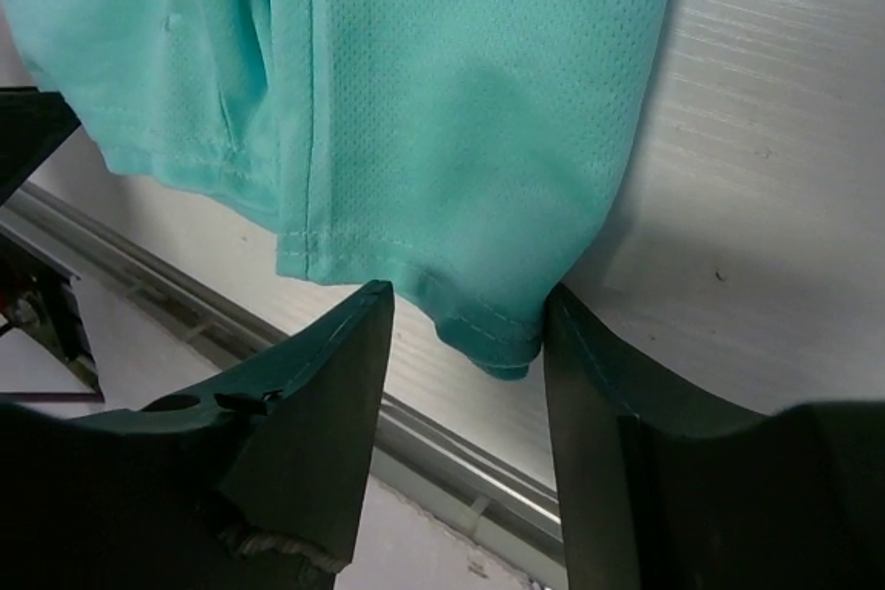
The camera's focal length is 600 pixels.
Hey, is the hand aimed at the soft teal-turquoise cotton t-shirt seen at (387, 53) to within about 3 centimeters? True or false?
false
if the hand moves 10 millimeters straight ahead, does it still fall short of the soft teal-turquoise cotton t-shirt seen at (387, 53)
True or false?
true
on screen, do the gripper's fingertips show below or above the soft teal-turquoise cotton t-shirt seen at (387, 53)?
below
